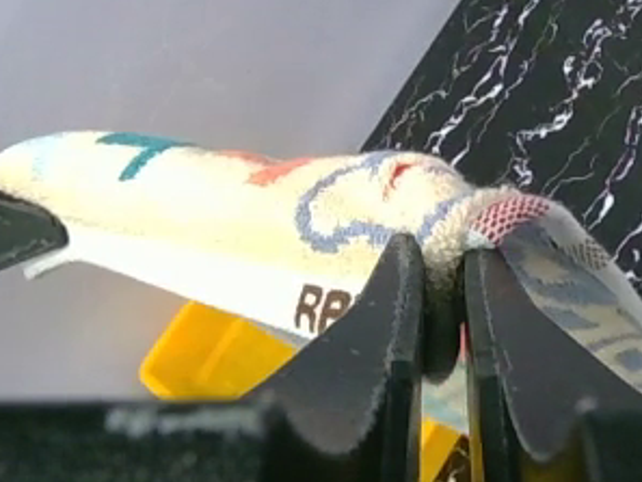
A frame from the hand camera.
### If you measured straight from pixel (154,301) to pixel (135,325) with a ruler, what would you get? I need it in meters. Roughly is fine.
0.03 metres

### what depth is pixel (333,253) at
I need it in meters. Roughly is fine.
0.17 metres

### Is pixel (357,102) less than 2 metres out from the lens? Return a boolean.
true

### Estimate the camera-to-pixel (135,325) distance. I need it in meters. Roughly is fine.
0.98 metres

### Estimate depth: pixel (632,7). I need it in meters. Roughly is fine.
0.86 metres

